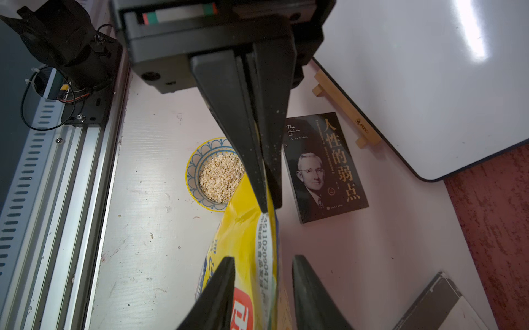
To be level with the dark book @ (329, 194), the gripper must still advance 24.2 cm.
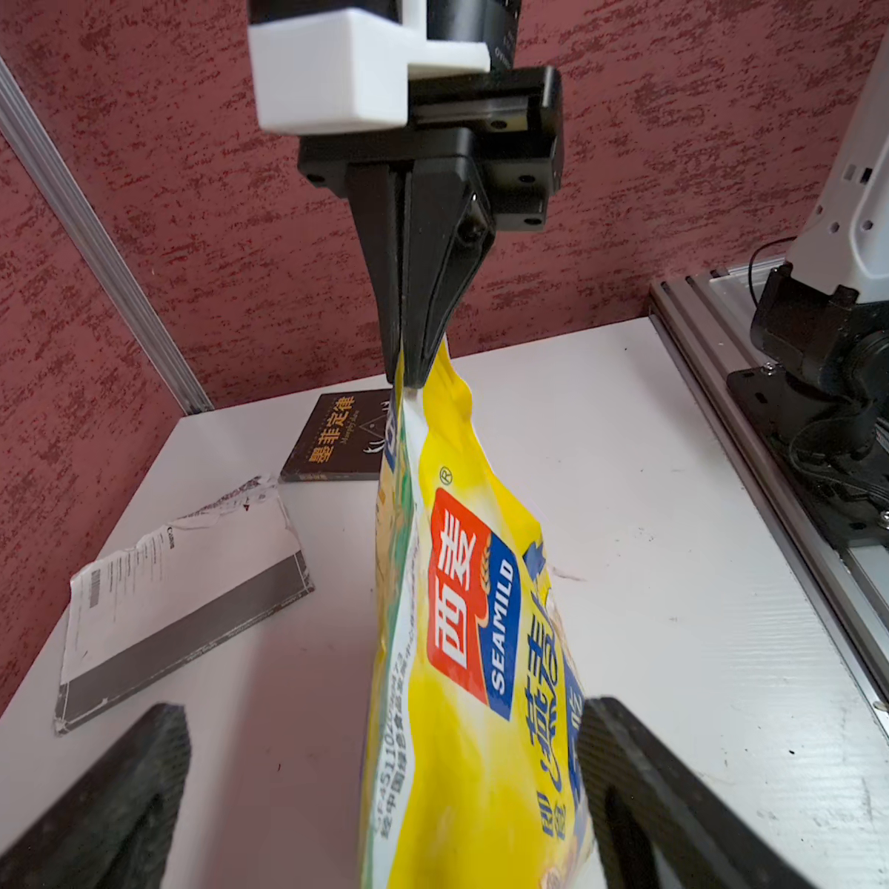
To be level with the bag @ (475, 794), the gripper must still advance 3.3 cm.
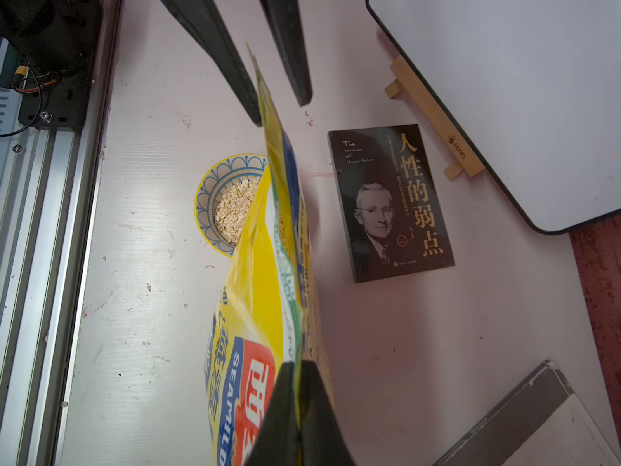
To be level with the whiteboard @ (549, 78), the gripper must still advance 27.3 cm.
